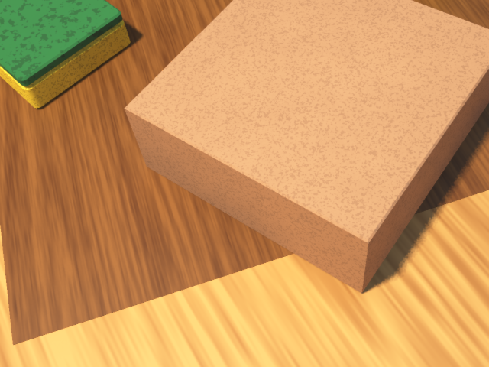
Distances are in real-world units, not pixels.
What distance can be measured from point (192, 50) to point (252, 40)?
0.027 m

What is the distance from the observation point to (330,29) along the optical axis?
292 mm

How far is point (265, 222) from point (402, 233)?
61 millimetres

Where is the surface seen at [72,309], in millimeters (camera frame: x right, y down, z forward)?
(-74, 54, 278)

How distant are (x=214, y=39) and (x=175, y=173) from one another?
0.064 meters

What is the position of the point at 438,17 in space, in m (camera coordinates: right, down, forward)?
(0.087, -0.074, 0.290)

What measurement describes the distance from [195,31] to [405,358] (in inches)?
8.33

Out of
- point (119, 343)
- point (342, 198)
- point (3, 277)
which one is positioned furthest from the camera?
point (3, 277)

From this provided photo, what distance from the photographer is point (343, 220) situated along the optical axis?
0.777 ft

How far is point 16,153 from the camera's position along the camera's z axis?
329 mm

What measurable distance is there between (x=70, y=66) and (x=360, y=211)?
0.184m

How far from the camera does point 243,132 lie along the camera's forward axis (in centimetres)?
26.4

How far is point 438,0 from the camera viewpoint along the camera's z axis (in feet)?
1.183

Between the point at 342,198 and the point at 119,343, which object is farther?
the point at 119,343

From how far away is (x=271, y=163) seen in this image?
0.254 metres

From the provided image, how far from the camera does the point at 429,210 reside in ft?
0.945

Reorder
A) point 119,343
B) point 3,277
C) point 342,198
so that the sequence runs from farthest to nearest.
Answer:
1. point 3,277
2. point 119,343
3. point 342,198

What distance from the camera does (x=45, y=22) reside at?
34.5 cm

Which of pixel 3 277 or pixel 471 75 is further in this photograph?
pixel 3 277

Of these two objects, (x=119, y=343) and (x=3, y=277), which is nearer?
(x=119, y=343)

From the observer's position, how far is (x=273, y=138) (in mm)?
261

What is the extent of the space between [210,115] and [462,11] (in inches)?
6.71

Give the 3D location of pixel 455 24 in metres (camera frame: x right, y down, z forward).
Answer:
(0.094, -0.071, 0.286)
